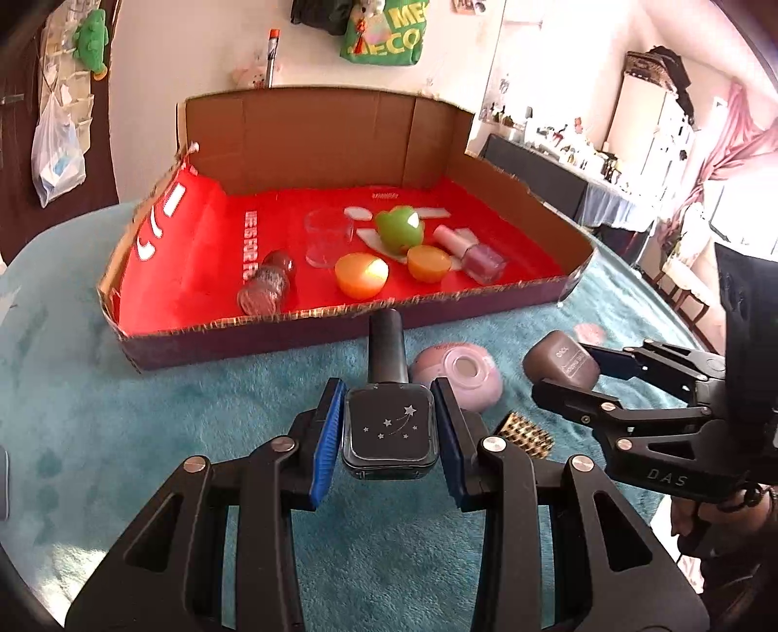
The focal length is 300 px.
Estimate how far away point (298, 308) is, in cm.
19.7
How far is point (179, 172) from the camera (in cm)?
22.4
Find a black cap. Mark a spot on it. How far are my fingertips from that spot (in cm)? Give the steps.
Where the fingertips would meet: at (385, 388), depth ≈ 13.1 cm
Black cap: at (386, 350), depth ≈ 12.5 cm
Ahead = object depth - fingertip depth = 12.5 - 13.1 = -0.6 cm
Right of the fingertips ≈ 0.1 cm
Down from the fingertips ≈ -1.8 cm
Total distance = √(ahead² + right² + down²) = √((-0.6)² + 0.1² + (-1.8)²) = 1.9 cm
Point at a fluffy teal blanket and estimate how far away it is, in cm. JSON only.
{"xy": [146, 438], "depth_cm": 11.0}
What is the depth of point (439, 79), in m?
1.07
